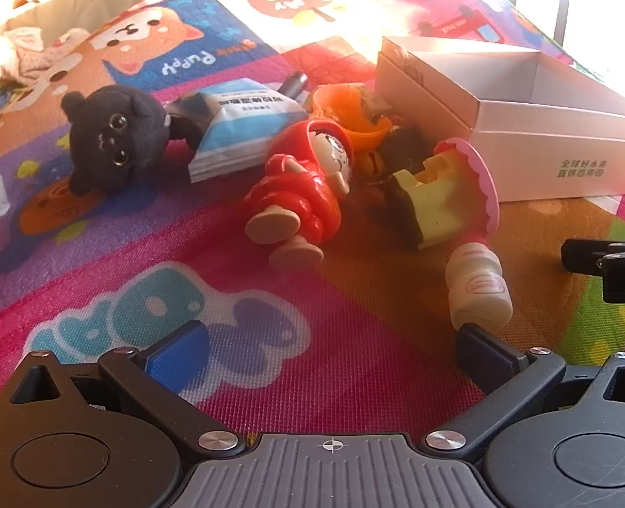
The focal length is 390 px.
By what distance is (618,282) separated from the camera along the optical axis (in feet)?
0.429

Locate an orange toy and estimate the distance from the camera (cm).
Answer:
(351, 114), 24.4 cm

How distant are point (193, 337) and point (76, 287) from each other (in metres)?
0.094

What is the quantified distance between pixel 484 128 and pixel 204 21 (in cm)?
40.0

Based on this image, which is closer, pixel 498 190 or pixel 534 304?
pixel 534 304

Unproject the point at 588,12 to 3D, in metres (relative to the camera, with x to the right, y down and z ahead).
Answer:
(1.992, -1.736, 1.845)

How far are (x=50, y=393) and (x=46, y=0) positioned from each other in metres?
1.411

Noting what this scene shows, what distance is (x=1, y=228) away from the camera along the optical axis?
0.223m

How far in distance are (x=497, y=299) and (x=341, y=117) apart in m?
0.157

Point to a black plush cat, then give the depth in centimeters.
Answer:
(116, 135), 19.7 centimeters

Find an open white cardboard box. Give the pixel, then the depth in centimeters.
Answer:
(563,153), 20.2 centimeters

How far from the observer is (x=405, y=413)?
0.130 meters

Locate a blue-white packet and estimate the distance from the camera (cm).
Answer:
(245,122), 23.3 cm

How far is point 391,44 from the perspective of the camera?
292 millimetres

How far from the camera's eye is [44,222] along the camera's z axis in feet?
0.727

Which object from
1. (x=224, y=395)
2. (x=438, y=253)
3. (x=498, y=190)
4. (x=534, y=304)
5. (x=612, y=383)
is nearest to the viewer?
(x=612, y=383)

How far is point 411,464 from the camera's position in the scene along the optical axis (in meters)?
0.055

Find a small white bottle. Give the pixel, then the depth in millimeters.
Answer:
(478,287), 142 millimeters

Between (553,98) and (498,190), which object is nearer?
(498,190)

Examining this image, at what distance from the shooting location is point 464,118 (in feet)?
0.644

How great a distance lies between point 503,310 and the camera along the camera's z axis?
0.137 m

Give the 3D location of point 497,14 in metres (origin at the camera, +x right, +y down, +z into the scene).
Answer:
(0.318, -0.414, 0.519)
